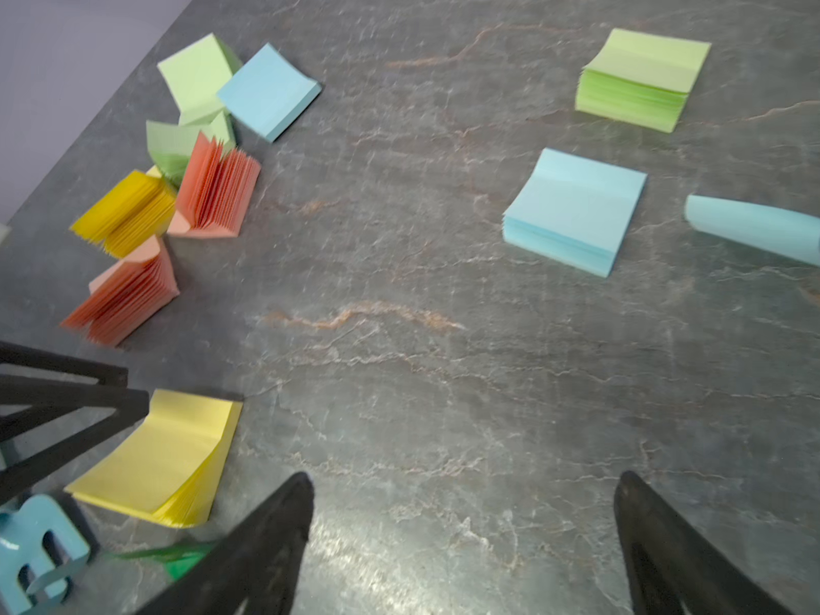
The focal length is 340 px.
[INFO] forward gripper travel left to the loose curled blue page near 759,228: 0.16m
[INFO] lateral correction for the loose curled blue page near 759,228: Right
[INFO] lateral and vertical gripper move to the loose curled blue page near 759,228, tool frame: Right 0.19m, then up 0.03m
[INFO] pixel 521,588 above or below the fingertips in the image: Below
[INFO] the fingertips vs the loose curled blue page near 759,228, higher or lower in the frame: Lower
